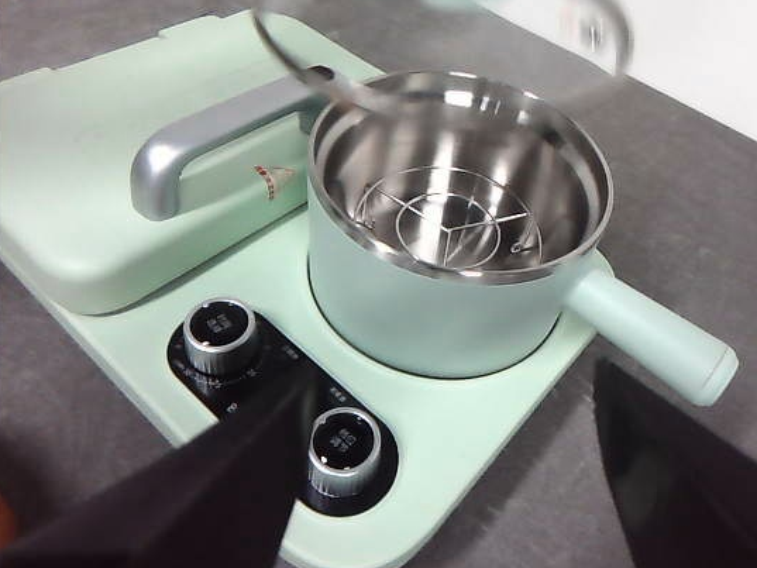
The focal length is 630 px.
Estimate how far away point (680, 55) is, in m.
0.662
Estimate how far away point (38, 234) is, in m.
0.312
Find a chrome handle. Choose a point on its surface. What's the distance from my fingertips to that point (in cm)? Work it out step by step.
Where the fingertips would meet: pixel (458, 382), depth: about 12.3 cm
Chrome handle: pixel (158, 162), depth: about 31.2 cm
Forward = object depth - fingertip depth = 31.2 - 12.3 = 18.9 cm
Right of the fingertips: about -14.5 cm
Down from the fingertips: about -6.3 cm
Total distance = sqrt(forward^2 + right^2 + down^2) = sqrt(18.9^2 + (-14.5)^2 + (-6.3)^2) = 24.6 cm
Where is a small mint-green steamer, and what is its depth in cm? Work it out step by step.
Position in the image: (463, 203)
Edges: (511, 363), (539, 98)
Apparent span = sqrt((539 - 511)^2 + (363 - 98)^2) = 266 px
Actual span: about 14.7 cm
Distance = focal length * actual span / apparent span = 630 * 14.7 / 266 = 34.8 cm
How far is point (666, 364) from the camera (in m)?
0.294
